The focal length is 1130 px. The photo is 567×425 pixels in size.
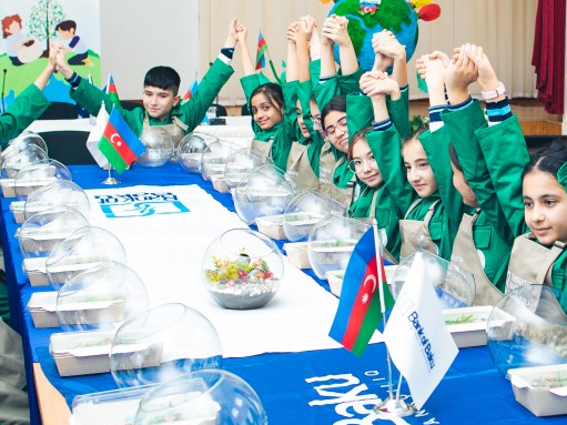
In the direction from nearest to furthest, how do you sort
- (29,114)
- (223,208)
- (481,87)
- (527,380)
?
(527,380) → (481,87) → (223,208) → (29,114)

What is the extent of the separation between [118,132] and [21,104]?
752mm

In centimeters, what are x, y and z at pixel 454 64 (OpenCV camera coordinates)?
(52, -45, 338)

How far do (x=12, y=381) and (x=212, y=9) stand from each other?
20.6ft

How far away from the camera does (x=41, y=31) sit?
8833 mm

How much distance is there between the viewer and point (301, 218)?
3.87 metres

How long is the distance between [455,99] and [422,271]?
1640mm

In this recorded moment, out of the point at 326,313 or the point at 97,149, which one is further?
the point at 97,149

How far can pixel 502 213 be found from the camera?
3.51 m

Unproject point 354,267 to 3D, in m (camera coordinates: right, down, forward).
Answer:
(0.14, 0.11, 2.16)

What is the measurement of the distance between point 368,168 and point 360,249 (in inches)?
88.3

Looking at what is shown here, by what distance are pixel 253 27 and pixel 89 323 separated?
686 cm

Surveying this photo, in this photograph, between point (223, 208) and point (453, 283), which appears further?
point (223, 208)

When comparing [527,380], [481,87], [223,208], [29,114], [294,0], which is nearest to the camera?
[527,380]

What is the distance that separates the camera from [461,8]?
9.68 meters

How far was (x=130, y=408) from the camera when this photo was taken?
206 centimetres

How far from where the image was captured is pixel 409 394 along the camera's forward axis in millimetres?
2203

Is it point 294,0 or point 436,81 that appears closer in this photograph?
point 436,81

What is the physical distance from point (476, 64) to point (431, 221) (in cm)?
91

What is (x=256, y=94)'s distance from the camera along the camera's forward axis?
6.39m

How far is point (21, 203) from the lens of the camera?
4.38 metres

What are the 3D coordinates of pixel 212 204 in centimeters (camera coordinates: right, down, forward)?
(-29, -3, 477)

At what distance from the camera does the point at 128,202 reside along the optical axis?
4.86 m
